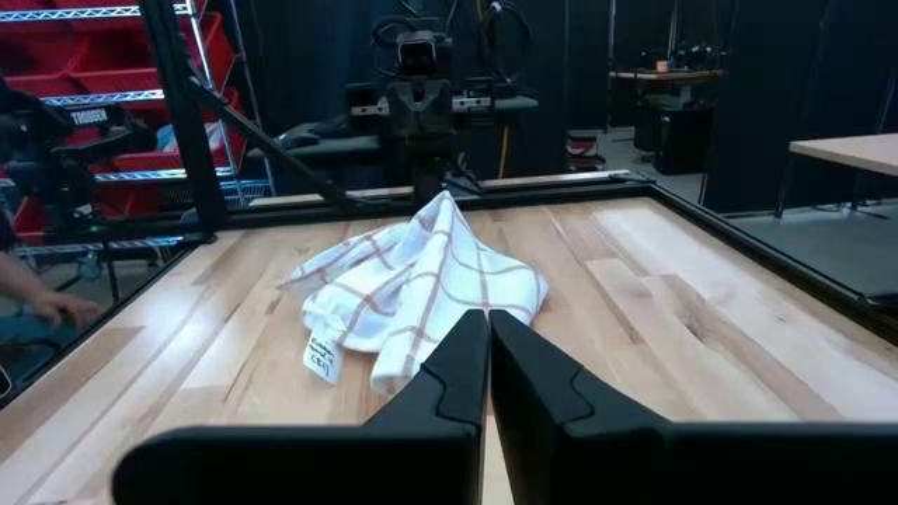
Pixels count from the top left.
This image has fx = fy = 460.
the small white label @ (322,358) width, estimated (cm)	3
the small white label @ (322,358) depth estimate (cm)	39
